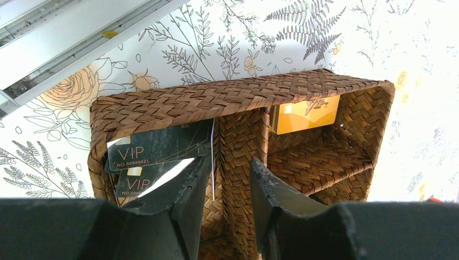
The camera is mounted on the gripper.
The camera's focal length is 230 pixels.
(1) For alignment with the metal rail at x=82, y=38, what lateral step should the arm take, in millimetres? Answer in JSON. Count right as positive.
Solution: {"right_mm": -112}
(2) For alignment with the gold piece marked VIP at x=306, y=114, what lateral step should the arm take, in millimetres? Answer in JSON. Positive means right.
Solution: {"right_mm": 83}
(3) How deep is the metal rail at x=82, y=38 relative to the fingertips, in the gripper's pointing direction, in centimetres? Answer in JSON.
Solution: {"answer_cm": 8.7}
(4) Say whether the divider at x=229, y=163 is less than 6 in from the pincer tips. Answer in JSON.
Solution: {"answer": true}
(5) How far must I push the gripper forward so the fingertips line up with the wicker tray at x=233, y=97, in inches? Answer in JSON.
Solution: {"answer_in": 1.5}
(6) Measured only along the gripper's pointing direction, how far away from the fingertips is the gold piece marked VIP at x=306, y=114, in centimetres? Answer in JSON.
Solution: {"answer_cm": 9.3}
